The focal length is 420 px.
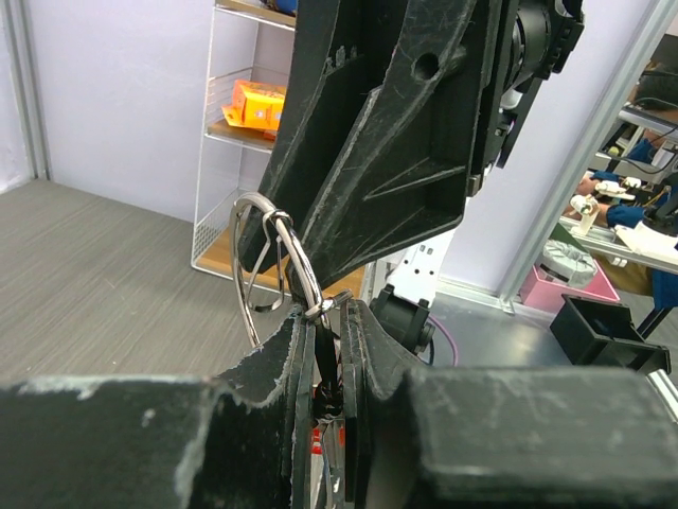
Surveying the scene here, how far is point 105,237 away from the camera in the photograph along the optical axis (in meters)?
0.739

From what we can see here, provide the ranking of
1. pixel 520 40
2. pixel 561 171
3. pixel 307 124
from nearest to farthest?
pixel 307 124 → pixel 520 40 → pixel 561 171

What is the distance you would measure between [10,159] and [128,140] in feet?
0.758

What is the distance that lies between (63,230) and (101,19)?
0.372 m

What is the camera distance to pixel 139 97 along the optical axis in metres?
0.769

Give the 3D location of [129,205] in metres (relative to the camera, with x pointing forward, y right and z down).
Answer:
(0.848, -0.431, -0.106)

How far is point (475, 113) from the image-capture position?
0.473 ft

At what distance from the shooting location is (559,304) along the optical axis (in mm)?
829

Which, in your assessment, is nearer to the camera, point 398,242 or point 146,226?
point 398,242

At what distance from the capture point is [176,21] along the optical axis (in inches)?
27.47

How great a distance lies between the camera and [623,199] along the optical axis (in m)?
1.240

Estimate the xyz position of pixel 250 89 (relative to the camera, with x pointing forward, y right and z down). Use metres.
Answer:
(0.554, -0.119, -0.223)

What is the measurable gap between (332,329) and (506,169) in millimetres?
722

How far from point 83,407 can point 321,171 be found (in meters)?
0.138

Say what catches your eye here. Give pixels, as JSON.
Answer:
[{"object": "keyring", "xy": [298, 260]}]

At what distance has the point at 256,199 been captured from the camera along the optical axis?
13.6 centimetres

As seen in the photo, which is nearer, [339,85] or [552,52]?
[339,85]

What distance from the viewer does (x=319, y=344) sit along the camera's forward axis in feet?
0.365
